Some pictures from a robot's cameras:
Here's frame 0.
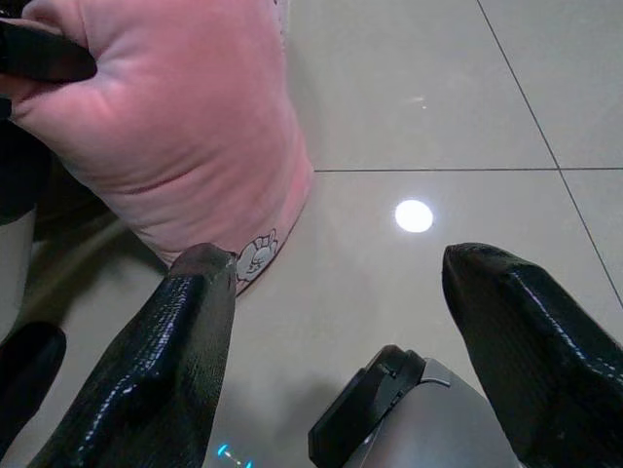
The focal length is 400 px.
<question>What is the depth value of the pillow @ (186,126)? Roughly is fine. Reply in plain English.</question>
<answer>Somewhere near 30 centimetres.</answer>
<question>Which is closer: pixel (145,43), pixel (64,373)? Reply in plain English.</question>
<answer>It's pixel (145,43).</answer>
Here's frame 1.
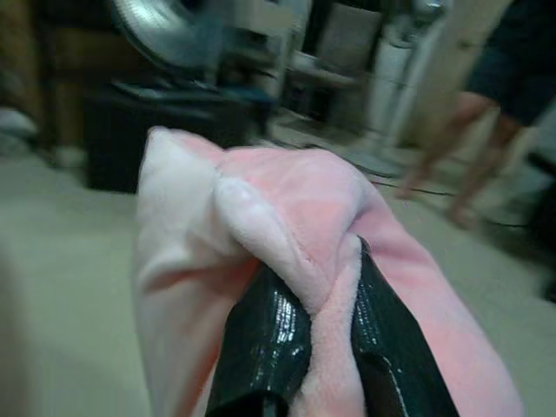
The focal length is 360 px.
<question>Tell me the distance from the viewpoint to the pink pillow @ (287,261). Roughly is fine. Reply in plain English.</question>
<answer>About 7 centimetres from the camera.</answer>
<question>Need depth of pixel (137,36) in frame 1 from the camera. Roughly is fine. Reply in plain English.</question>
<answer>Pixel (137,36) in frame 1 sits about 99 centimetres away.</answer>
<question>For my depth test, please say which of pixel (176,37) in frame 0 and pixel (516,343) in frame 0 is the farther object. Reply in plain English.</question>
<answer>Pixel (176,37) in frame 0 is the more distant one.</answer>
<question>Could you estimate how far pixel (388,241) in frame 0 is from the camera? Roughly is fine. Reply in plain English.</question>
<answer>It's 55 centimetres away.</answer>
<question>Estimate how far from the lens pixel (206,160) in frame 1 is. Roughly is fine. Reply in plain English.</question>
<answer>Roughly 17 centimetres.</answer>
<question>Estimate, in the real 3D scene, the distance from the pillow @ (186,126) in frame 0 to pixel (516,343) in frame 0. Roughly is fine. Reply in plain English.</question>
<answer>28 centimetres</answer>
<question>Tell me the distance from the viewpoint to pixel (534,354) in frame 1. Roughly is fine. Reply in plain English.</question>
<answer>Somewhere near 89 centimetres.</answer>
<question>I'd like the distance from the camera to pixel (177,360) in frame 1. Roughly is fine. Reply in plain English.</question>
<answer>It's about 12 centimetres away.</answer>
